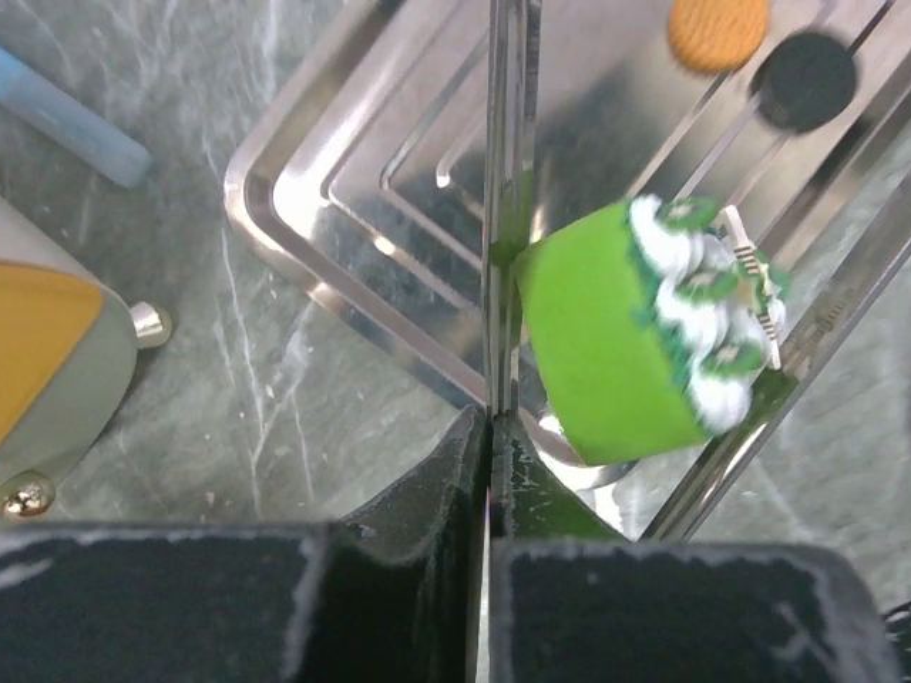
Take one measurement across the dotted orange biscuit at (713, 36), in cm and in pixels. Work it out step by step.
Actual size ≈ 4.7 cm
Edge pixels: (668, 36), (765, 36)
Size in the image = 765 − 668 = 97 px
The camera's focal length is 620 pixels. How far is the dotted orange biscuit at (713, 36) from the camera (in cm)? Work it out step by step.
Distance from the camera = focal length × actual size / size in the image = 620 × 4.7 / 97 = 30.0 cm
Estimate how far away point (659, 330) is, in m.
0.111
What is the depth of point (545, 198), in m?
0.319
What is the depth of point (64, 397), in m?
0.257
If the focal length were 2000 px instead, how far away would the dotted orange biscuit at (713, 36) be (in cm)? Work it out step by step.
Distance from the camera = focal length × actual size / size in the image = 2000 × 4.7 / 97 = 96.9 cm
